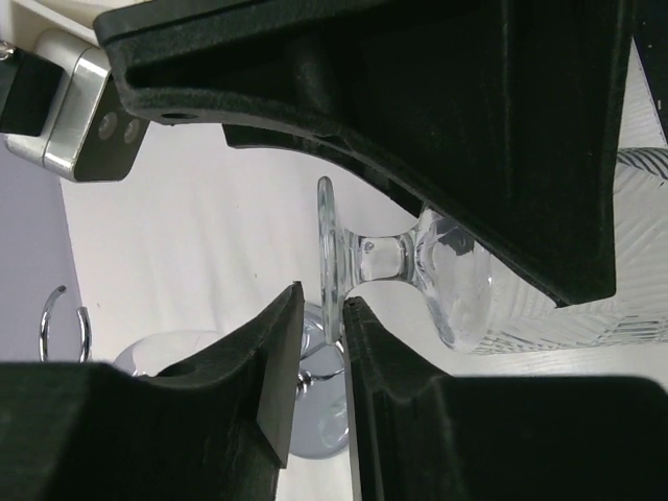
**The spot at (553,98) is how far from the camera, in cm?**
9.2 cm

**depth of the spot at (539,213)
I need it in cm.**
9.9 cm

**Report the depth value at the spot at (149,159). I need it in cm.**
50.7 cm

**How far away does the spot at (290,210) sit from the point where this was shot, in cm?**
39.8 cm

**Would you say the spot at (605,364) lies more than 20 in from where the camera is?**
no

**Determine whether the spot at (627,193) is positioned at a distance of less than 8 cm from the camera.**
no

